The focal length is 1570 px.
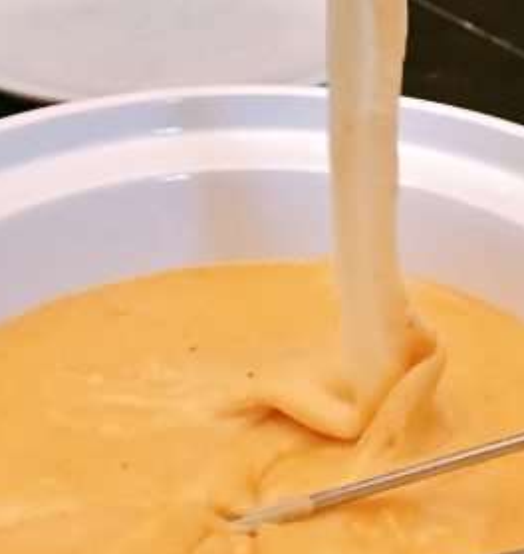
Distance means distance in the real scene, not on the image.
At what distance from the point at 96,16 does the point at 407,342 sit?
2.14ft

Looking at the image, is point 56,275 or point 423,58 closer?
point 56,275

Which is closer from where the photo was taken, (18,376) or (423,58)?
(18,376)

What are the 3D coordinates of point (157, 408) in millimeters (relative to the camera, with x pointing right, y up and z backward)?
(-40, -51, -609)

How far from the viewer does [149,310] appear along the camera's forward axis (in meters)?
0.67

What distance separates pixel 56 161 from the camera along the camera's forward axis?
0.67m

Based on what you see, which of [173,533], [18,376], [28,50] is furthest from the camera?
[28,50]

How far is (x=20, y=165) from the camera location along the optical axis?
664 millimetres

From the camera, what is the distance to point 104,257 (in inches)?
26.7

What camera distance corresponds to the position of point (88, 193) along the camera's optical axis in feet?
2.16

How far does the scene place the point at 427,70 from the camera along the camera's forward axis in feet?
3.77

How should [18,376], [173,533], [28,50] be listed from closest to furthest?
1. [173,533]
2. [18,376]
3. [28,50]

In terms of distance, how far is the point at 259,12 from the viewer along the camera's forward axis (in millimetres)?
1176

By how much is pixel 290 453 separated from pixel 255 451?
0.01m

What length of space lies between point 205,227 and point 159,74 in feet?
1.34

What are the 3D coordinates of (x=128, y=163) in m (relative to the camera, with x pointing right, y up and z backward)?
(-0.06, 0.05, -0.67)

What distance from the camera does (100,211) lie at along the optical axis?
0.66m

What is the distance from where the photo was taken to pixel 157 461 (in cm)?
58

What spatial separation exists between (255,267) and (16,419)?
0.15m

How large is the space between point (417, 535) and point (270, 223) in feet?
0.67

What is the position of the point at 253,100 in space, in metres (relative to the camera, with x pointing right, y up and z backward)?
(0.00, 0.08, -0.69)

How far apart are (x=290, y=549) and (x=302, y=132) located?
23 cm

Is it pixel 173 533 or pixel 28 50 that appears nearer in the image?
pixel 173 533
